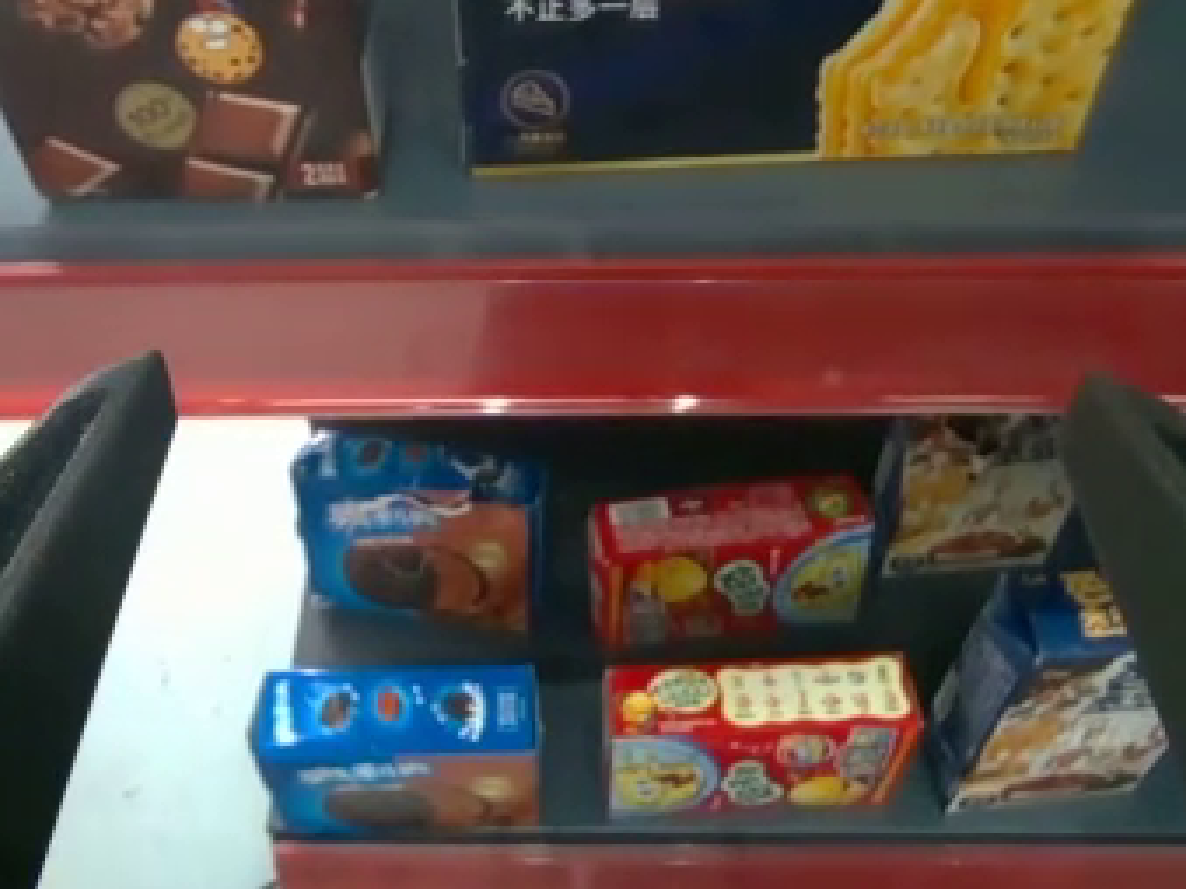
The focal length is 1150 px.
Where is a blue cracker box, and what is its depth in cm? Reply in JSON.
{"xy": [397, 750], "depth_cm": 52.5}
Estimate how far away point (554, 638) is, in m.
0.65
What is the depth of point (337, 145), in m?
0.27
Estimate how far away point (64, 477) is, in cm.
10.4
